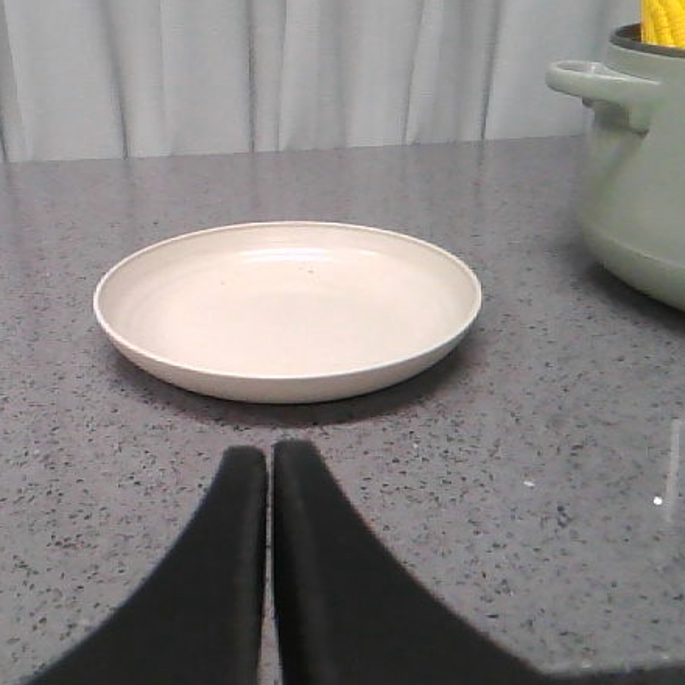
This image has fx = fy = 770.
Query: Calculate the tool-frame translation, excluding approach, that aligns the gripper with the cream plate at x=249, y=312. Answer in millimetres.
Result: 4 mm left, 88 mm down
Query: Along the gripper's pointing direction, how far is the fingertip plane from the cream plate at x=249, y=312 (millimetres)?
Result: 288 mm
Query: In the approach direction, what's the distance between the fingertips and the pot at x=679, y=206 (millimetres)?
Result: 256 mm
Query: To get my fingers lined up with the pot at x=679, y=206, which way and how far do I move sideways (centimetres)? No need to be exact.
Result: 20 cm right
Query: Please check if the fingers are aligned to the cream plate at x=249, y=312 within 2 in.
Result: no
